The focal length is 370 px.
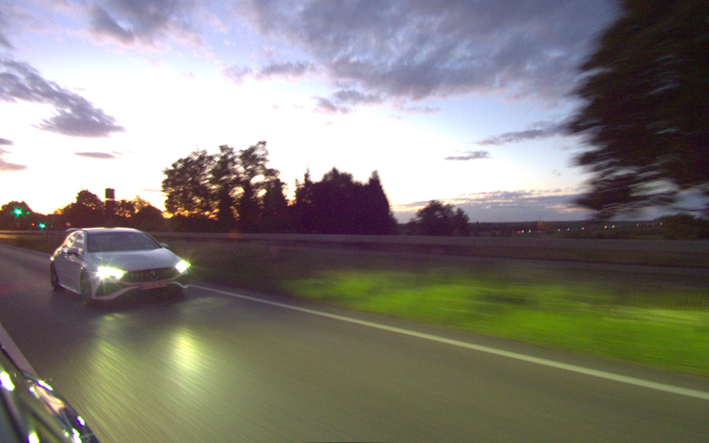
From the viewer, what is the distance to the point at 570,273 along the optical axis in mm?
5586

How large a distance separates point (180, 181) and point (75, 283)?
37543mm

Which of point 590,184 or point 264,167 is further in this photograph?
point 264,167

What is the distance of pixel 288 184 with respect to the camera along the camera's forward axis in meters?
38.1

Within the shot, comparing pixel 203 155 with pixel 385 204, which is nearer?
pixel 385 204

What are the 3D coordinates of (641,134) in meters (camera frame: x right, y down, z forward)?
(11.84, -3.37, 14.89)

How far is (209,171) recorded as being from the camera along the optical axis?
44.0m

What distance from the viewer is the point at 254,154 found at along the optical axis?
129 ft

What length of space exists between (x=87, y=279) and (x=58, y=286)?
2.53m

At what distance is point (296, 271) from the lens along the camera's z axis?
8.36 m

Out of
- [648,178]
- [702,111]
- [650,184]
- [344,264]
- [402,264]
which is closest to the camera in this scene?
[402,264]

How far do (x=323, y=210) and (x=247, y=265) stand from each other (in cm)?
2740

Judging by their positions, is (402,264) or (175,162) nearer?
(402,264)

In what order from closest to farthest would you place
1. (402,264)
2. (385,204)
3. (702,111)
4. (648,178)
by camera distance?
(402,264), (702,111), (648,178), (385,204)

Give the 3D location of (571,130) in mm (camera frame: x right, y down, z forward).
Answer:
(10189, -4020, 16904)

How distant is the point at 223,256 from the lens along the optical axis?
11015 mm

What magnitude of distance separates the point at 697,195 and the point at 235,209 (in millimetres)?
38431

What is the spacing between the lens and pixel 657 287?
5.21m

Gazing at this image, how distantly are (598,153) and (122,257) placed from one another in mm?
18608

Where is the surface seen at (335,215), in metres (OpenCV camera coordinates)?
(-1.31, -0.50, 35.67)

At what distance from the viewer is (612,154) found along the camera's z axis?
1643 cm

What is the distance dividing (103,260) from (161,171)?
38926 millimetres

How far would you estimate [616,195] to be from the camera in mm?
16514
